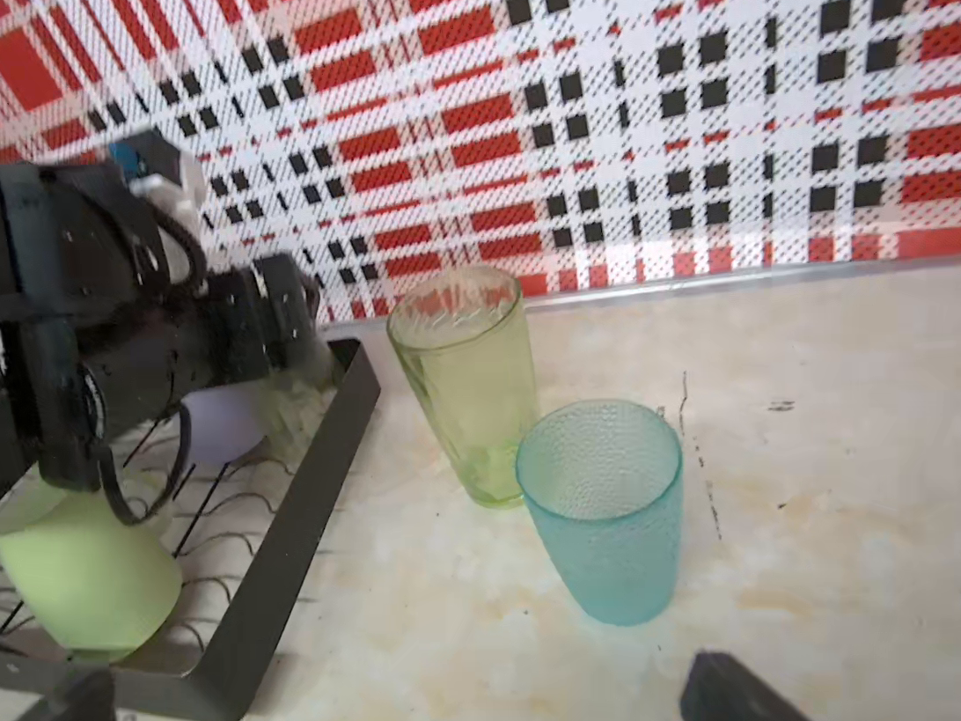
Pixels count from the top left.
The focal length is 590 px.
The teal tumbler is approximately 6.8 cm in width.
